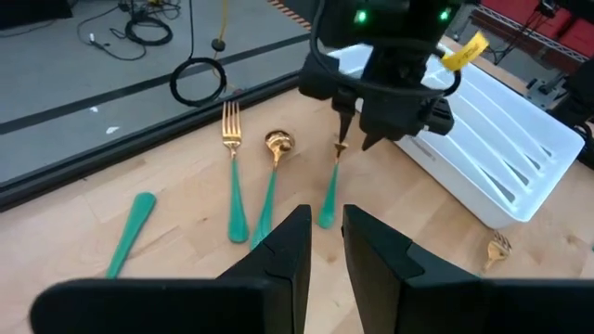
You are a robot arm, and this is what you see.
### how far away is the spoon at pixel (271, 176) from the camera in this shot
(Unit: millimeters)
391 millimeters.

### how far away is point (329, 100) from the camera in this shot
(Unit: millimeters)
519 millimeters.

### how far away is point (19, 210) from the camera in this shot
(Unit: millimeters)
304 millimeters.

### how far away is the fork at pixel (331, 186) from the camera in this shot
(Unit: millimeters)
403 millimeters.

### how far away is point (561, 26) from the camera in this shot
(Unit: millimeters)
1848 millimeters.

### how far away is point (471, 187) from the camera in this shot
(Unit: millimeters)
402 millimeters.

